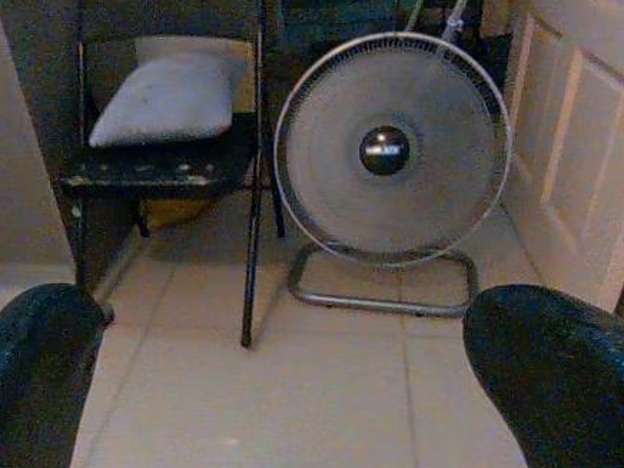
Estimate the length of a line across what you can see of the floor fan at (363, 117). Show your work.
Actual size ≈ 42.1 cm
Edges: (279, 117), (507, 117)
Apparent size = 507 − 279 = 228 px
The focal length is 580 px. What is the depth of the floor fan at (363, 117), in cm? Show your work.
Distance = focal length × actual size / apparent size = 580 × 42.1 / 228 = 107.1 cm
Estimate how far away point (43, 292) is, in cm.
9.2
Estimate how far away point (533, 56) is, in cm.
131.1
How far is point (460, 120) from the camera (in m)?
1.057
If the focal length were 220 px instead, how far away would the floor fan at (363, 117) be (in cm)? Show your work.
Distance = focal length × actual size / apparent size = 220 × 42.1 / 228 = 40.6 cm
